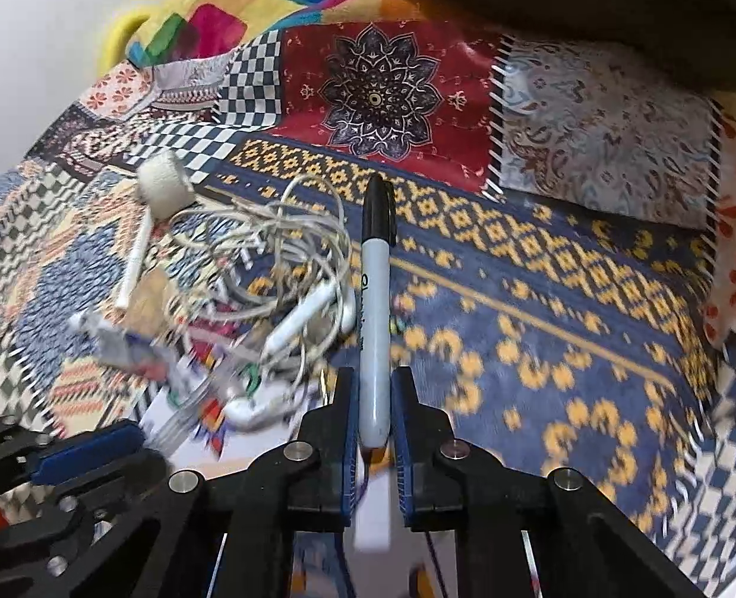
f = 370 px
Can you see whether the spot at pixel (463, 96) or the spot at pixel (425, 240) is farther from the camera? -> Farther: the spot at pixel (463, 96)
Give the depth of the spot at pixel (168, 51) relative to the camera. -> It's about 41.8 centimetres away.
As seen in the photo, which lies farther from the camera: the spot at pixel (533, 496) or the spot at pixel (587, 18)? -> The spot at pixel (587, 18) is further away.
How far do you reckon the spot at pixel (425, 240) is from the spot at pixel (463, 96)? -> That's roughly 12.8 centimetres.
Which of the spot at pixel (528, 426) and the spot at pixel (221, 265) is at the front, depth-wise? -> Closer: the spot at pixel (528, 426)
